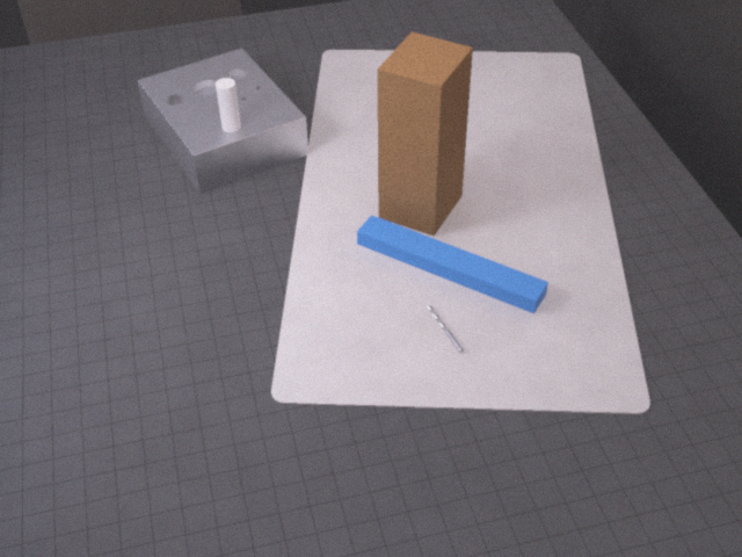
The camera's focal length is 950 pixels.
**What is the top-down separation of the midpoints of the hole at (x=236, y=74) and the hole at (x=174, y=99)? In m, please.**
0.097m

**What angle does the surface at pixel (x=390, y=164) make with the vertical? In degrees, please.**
0 deg

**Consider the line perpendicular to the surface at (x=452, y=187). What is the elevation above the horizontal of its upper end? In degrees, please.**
0 deg

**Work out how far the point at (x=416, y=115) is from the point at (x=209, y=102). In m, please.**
0.340m

